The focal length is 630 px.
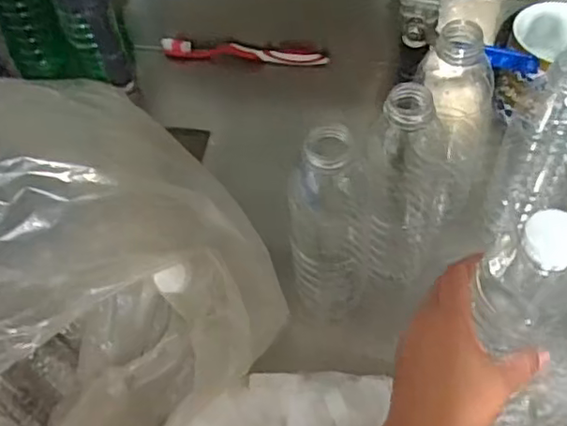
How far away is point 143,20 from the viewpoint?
2.365 ft

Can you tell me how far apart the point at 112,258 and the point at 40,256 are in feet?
0.190

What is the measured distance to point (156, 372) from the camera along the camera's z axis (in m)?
0.505

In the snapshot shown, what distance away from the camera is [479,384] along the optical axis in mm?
362

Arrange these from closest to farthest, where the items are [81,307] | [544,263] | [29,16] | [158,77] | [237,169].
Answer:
1. [544,263]
2. [81,307]
3. [29,16]
4. [158,77]
5. [237,169]

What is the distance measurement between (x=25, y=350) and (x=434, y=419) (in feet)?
0.979

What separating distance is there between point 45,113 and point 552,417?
0.456 metres

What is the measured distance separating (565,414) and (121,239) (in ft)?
1.240

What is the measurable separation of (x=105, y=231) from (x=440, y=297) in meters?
0.268

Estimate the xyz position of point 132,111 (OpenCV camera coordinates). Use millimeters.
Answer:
(-132, -89, 555)

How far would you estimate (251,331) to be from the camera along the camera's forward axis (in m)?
0.461

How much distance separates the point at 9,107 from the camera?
485 millimetres

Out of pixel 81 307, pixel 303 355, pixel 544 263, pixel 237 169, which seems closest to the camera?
pixel 544 263

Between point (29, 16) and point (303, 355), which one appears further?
point (29, 16)

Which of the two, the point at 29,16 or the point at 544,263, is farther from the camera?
the point at 29,16

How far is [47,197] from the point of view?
0.458 metres

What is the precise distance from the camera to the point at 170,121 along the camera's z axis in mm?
809

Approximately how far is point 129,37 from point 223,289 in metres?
0.377

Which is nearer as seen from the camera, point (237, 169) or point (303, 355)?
point (303, 355)

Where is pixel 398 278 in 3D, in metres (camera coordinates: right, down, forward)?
(0.103, 0.058, 0.553)

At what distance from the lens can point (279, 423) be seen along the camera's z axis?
0.436 meters

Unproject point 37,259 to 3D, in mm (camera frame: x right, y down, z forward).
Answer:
(-187, 35, 487)

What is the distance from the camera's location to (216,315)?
0.489 m
